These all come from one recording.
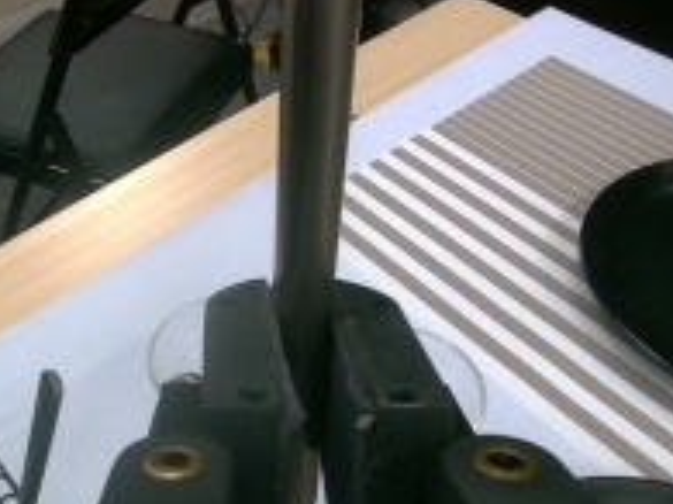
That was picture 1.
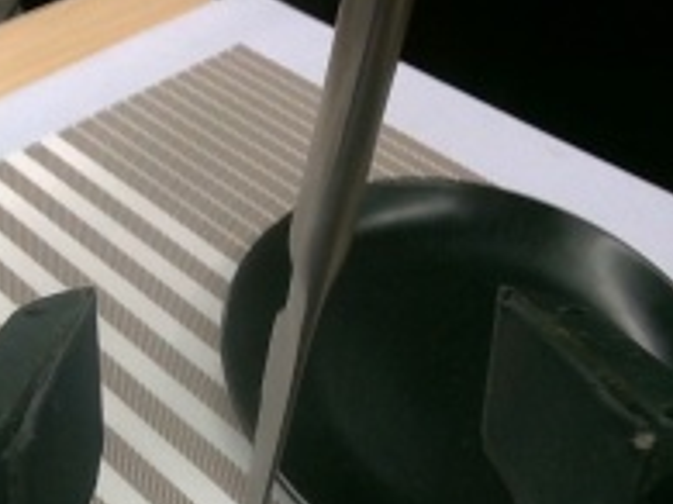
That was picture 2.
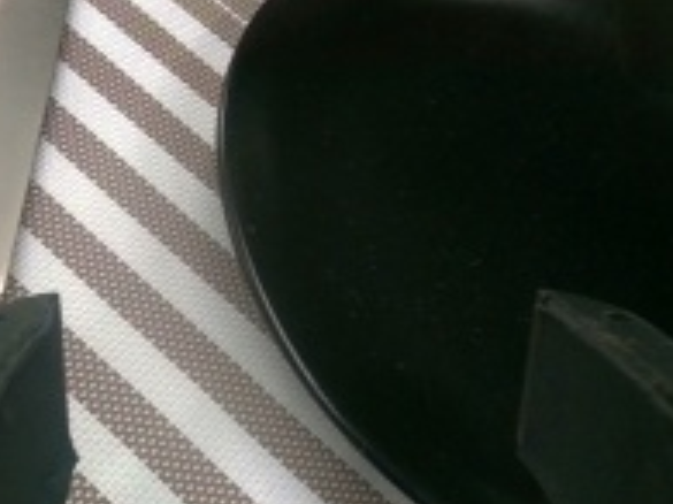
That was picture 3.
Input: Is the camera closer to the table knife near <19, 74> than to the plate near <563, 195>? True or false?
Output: true
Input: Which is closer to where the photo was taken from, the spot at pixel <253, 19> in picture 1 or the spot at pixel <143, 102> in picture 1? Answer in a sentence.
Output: The spot at pixel <143, 102> in picture 1 is closer to the camera.
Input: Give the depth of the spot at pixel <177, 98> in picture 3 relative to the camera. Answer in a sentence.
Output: I'd say 21.6 cm.
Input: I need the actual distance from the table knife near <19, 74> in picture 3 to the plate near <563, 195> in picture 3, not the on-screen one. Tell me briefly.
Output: About 16.4 cm.
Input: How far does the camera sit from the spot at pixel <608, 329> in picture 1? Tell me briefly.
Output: Somewhere near 49.0 cm.
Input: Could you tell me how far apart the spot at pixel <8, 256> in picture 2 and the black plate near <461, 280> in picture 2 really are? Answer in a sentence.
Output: They're about 21.0 cm apart.
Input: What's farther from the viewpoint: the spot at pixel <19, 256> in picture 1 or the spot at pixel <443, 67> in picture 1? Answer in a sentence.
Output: I think the spot at pixel <443, 67> in picture 1.
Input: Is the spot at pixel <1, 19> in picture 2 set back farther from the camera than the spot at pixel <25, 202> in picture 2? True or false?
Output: true
